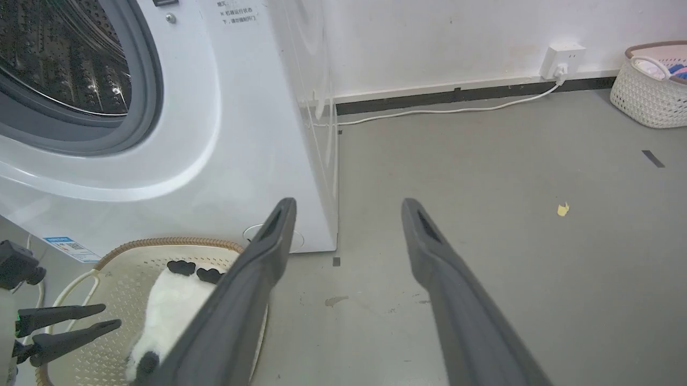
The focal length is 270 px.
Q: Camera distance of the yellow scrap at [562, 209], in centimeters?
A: approximately 57 centimeters
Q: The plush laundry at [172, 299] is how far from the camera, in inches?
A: approximately 16 inches
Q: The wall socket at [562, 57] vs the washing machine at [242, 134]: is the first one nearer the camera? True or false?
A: false
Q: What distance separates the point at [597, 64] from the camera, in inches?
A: approximately 30 inches
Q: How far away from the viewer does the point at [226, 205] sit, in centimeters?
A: approximately 42 centimeters
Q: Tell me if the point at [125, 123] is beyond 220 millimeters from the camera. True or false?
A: true
